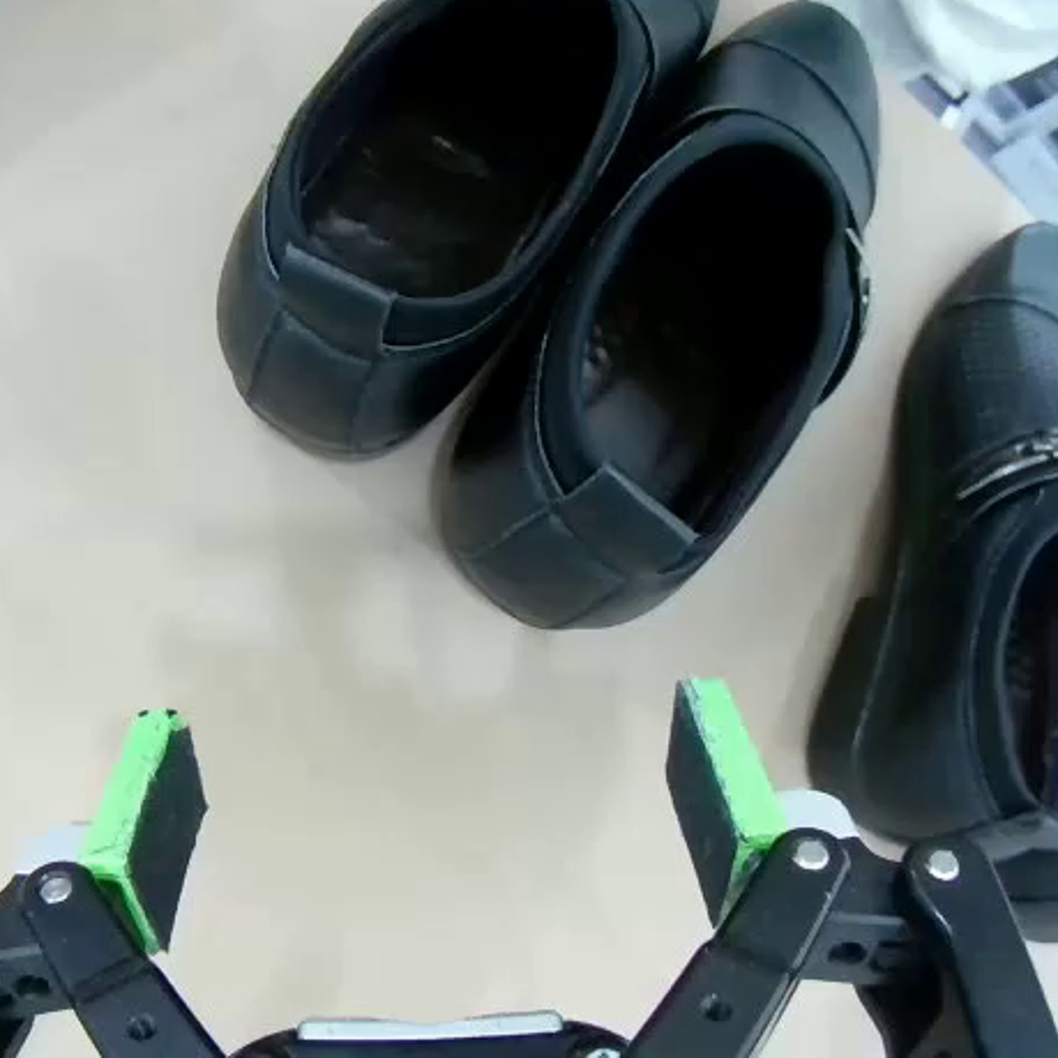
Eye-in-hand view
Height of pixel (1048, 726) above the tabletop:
5.5 centimetres.
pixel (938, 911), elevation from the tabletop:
17.9 centimetres.
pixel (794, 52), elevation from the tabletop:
4.3 centimetres.
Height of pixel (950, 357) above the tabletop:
2.4 centimetres.
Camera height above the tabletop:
24.8 centimetres.
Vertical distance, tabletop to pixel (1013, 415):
5.6 centimetres.
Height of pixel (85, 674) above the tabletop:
0.0 centimetres.
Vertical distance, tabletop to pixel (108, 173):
0.0 centimetres.
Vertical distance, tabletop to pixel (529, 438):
8.2 centimetres.
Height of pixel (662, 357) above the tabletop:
2.7 centimetres.
